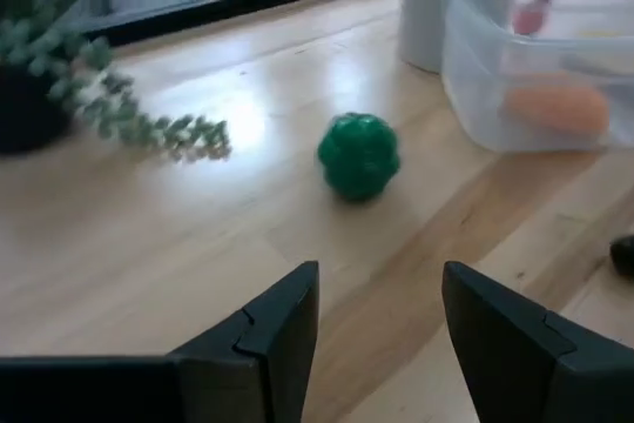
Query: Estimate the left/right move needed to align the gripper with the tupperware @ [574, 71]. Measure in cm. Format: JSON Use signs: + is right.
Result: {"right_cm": 11}
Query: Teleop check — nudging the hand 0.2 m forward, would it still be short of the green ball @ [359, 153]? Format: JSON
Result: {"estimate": false}
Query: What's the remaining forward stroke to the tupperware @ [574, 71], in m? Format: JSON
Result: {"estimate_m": 0.13}
